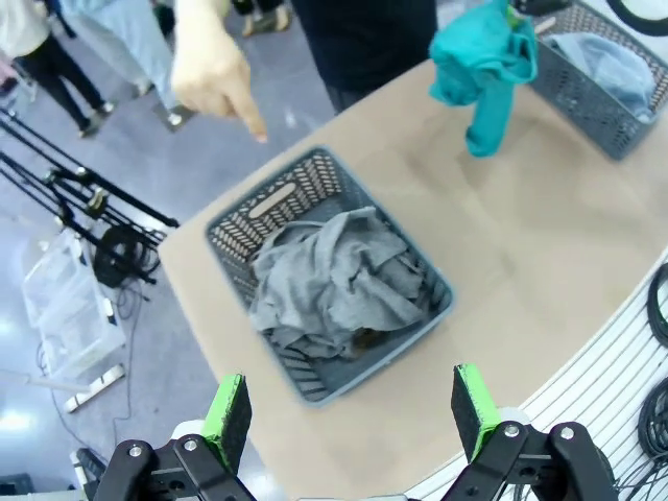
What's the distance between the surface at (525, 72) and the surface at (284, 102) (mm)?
roughly 1718mm
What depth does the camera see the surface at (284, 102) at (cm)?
Estimated at 189.4cm.
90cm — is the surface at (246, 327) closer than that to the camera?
Yep.
